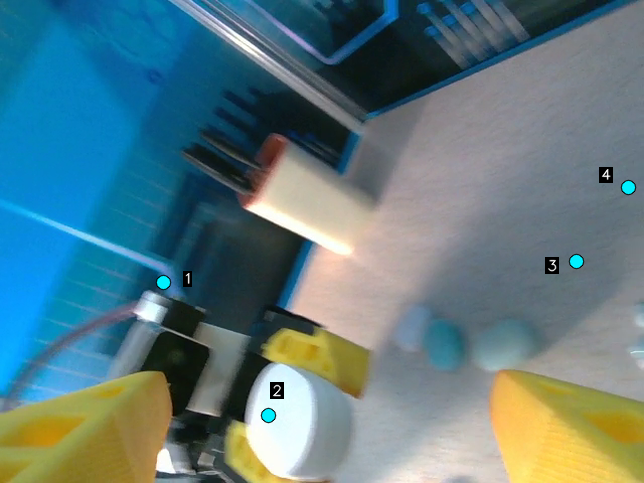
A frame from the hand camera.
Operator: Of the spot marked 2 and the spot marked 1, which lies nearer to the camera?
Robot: The spot marked 2.
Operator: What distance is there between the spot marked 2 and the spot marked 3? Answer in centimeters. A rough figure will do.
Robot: 34 cm.
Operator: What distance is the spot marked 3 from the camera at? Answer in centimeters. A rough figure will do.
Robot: 37 cm.
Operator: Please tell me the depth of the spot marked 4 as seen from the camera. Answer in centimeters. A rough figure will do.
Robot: 36 cm.
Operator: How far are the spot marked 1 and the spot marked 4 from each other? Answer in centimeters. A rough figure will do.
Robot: 73 cm.
